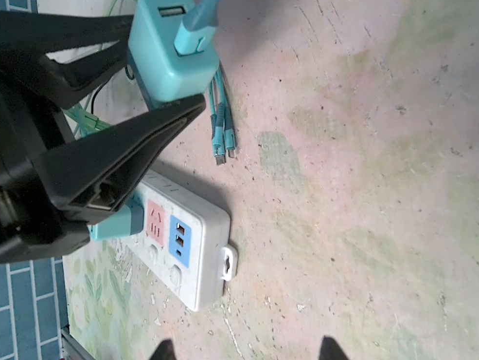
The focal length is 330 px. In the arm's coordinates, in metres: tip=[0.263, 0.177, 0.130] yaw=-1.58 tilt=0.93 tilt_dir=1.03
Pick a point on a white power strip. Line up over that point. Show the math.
White power strip: at (181, 246)
Spot straight below the gripper: (408, 263)
Gap right in the image ≈ -0.170 m
Gap up in the image ≈ -0.020 m (as if seen from straight overhead; perspective puts the point's pixel above the landing spot)
Image right, in the arm's axes = (cos(yaw), sin(yaw)) = (cos(-1.58), sin(-1.58)) = (-0.009, -1.000)
Image up, in the arm's axes = (-sin(yaw), cos(yaw)) = (1.000, -0.009)
Move = gap right * image right + gap up * image up = -0.170 * (-0.009, -1.000) + (-0.020) * (1.000, -0.009) = (-0.018, 0.170) m
Goal = tip + move = (0.263, 0.177) + (-0.018, 0.170) = (0.245, 0.347) m
Distance to move = sqrt((-0.018)^2 + 0.170^2) = 0.171 m
Lined up to begin with (within 0.02 m)? 0.171 >= 0.02, so no
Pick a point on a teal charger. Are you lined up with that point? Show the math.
Teal charger: at (174, 75)
Spot straight below the gripper: (408, 263)
Gap right in the image ≈ -0.053 m
Gap up in the image ≈ 0.085 m
Image right, in the arm's axes = (cos(yaw), sin(yaw)) = (cos(-1.58), sin(-1.58)) = (-0.009, -1.000)
Image up, in the arm's axes = (-sin(yaw), cos(yaw)) = (1.000, -0.009)
Move = gap right * image right + gap up * image up = -0.053 * (-0.009, -1.000) + 0.085 * (1.000, -0.009) = (0.085, 0.052) m
Goal = tip + move = (0.263, 0.177) + (0.085, 0.052) = (0.348, 0.229) m
Distance to move = sqrt(0.085^2 + 0.052^2) = 0.100 m
Lined up (within 0.02 m)? 0.100 >= 0.02, so no
